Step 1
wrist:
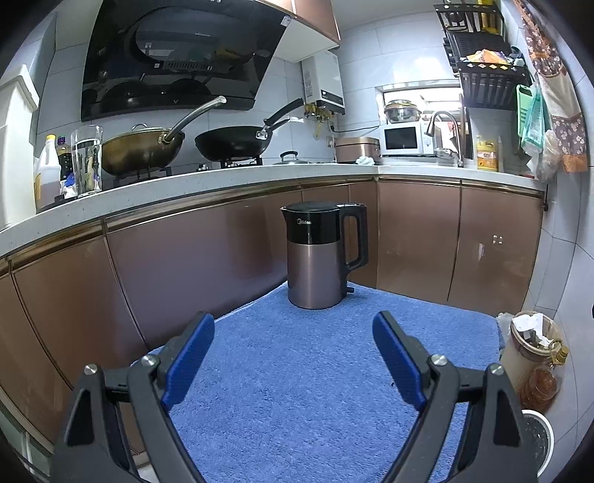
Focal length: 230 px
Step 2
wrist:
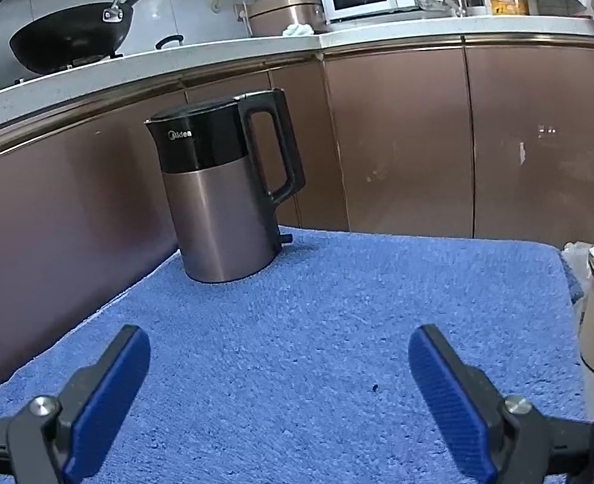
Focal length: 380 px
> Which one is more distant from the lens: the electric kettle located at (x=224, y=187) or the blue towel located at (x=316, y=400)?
the electric kettle
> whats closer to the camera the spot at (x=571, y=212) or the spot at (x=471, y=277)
the spot at (x=471, y=277)
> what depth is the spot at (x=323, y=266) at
0.506 metres
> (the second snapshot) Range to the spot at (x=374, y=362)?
0.332 metres
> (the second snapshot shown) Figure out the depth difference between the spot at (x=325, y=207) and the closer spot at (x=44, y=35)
0.599 metres
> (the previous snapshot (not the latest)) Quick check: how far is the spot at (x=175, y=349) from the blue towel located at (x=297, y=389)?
0.295 metres
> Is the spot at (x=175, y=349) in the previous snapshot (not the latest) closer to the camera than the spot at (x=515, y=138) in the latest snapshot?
yes
